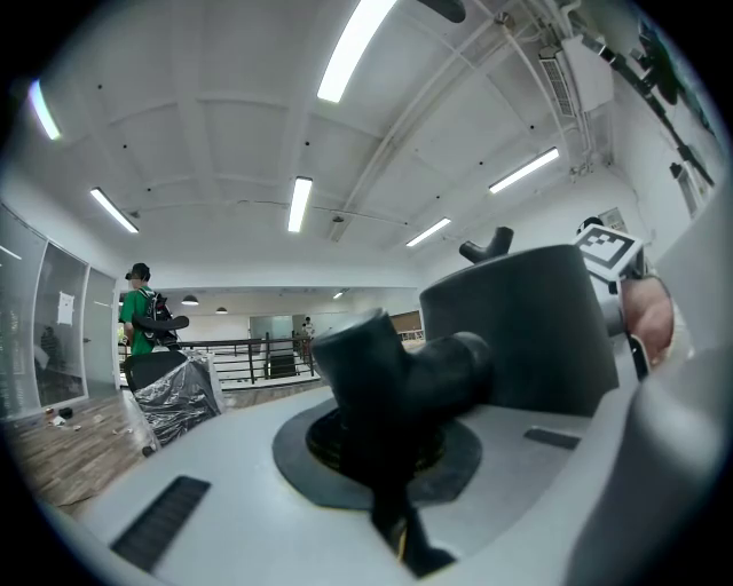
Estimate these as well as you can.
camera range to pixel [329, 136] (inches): 82.0
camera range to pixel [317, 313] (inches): 225.0
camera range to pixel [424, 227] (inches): 170.7
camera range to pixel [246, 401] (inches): 93.9
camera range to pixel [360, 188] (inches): 122.9
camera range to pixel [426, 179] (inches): 113.9
